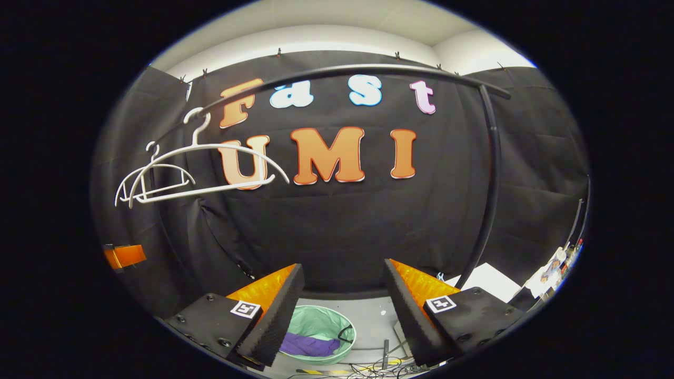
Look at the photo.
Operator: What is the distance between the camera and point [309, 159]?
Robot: Maybe 840 mm.
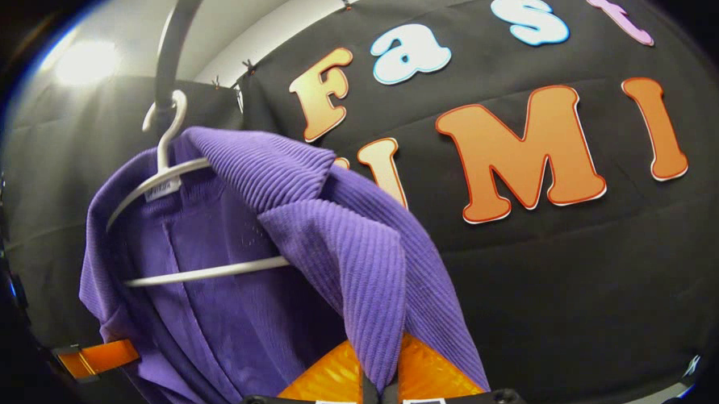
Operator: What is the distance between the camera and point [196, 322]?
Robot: Maybe 196 mm.
